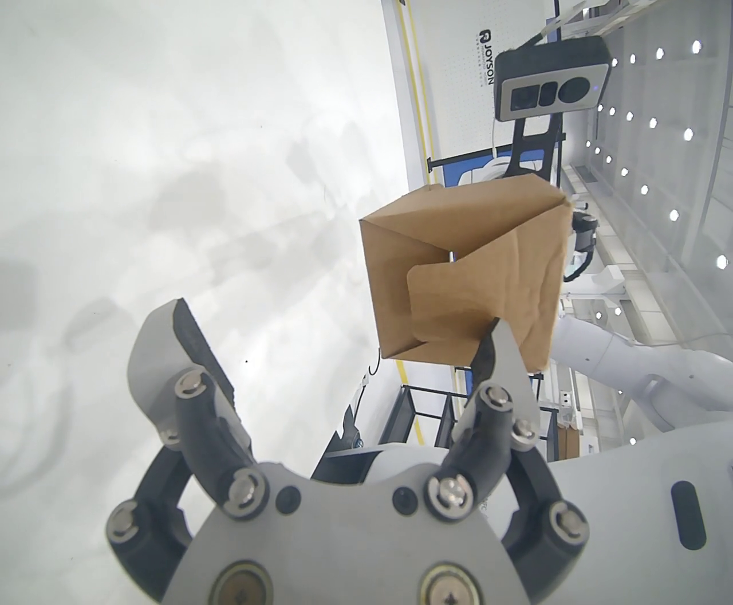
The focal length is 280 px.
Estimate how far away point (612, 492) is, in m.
0.291
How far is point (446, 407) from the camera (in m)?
2.025
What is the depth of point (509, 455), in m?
0.071
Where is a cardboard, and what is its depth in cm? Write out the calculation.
Position in the image: (505, 230)
Edges: (365, 258), (561, 276)
Span in the image = sqrt((561 - 365)^2 + (276 - 258)^2) = 197 px
Real span: about 8.5 cm
Depth = focal length * real span / span in the image = 280 * 8.5 / 197 = 12.1 cm
